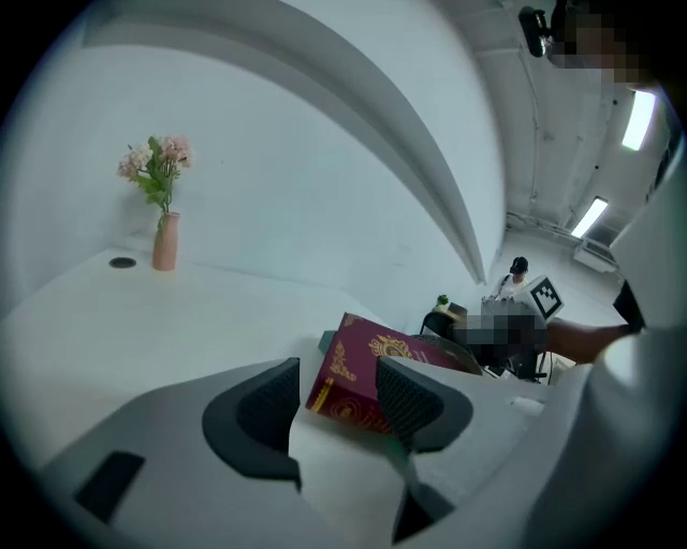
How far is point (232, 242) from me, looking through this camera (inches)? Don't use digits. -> sixteen inches
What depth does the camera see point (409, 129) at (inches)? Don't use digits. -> twenty inches
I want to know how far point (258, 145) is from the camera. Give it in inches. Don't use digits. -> fourteen inches
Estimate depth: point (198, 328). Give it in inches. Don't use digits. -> eight inches
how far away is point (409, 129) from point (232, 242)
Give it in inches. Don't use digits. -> thirty inches
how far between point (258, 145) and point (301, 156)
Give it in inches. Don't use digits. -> five inches
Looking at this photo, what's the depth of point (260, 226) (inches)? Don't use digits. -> eighteen inches
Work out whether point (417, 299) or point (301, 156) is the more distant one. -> point (417, 299)
